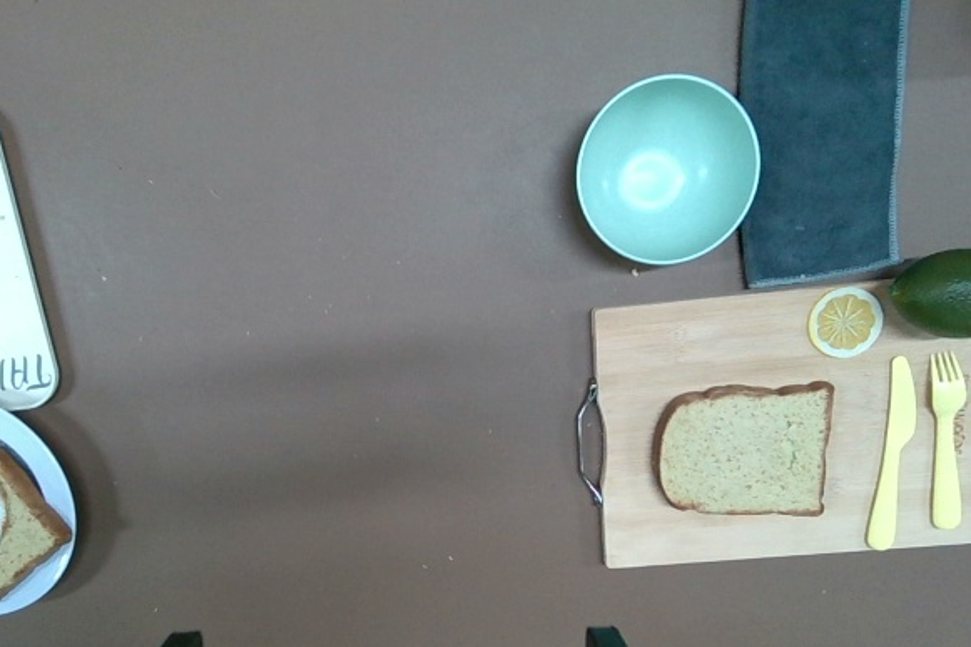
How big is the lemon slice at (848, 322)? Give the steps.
Real size ≈ 6.1 cm
Edge pixels: (808, 322), (883, 322)
Size in pixels = 883 - 808 = 75 px
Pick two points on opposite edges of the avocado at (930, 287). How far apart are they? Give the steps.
Real size ≈ 5.6 cm
Edge pixels: (930, 256), (930, 331)
Size in pixels = 331 - 256 = 75 px
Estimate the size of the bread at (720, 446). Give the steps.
Real size ≈ 14.4 cm
Edge pixels: (656, 445), (824, 449)
Size in pixels = sqrt((824 - 656)^2 + (449 - 445)^2) = 168 px
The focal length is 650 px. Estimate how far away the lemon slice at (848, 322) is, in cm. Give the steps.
Distance = focal length * real size / size in pixels = 650 * 6.1 / 75 = 52.9 cm
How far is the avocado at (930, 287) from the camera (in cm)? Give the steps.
Distance = focal length * real size / size in pixels = 650 * 5.6 / 75 = 48.5 cm
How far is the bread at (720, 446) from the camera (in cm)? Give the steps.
Distance = focal length * real size / size in pixels = 650 * 14.4 / 168 = 55.7 cm
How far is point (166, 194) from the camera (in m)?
0.543
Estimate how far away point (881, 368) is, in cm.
54.1
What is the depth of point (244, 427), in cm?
58.6
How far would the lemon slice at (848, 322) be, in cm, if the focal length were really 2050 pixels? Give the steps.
Distance = focal length * real size / size in pixels = 2050 * 6.1 / 75 = 166.7 cm
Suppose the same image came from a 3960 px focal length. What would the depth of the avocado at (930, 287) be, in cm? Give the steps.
Distance = focal length * real size / size in pixels = 3960 * 5.6 / 75 = 295.7 cm
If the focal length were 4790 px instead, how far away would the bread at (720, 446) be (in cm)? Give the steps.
Distance = focal length * real size / size in pixels = 4790 * 14.4 / 168 = 410.6 cm
